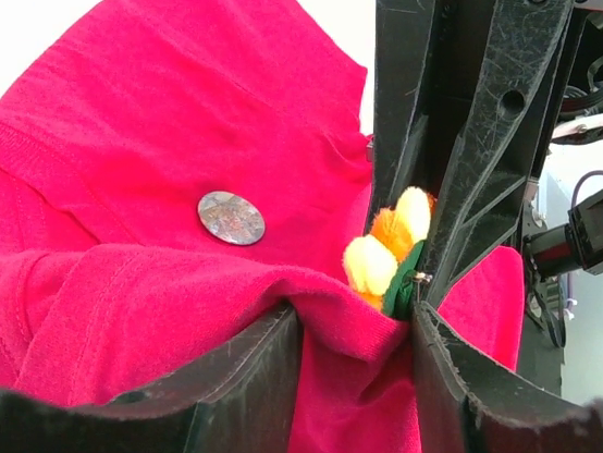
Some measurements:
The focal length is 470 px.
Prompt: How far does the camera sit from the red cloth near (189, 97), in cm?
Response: 30.9 centimeters

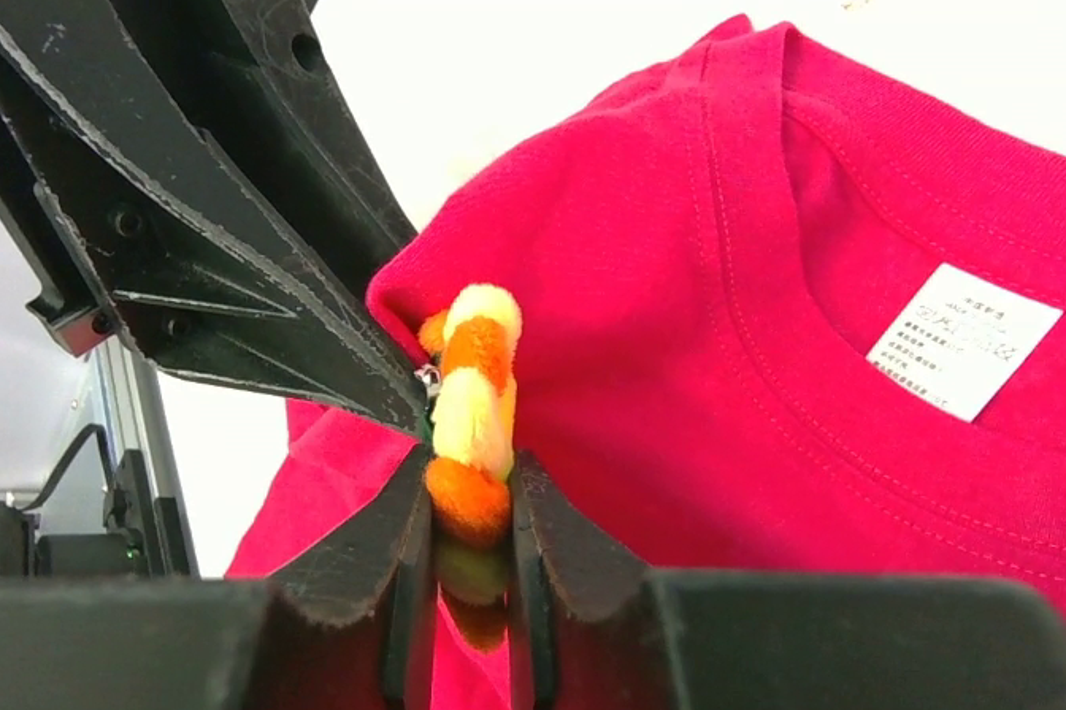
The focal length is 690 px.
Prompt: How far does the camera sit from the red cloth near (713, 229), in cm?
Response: 15.9 centimeters

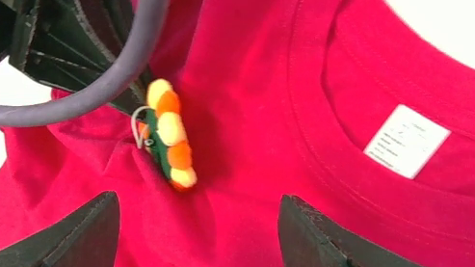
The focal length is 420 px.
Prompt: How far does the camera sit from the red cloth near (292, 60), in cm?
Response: 22.9 centimeters

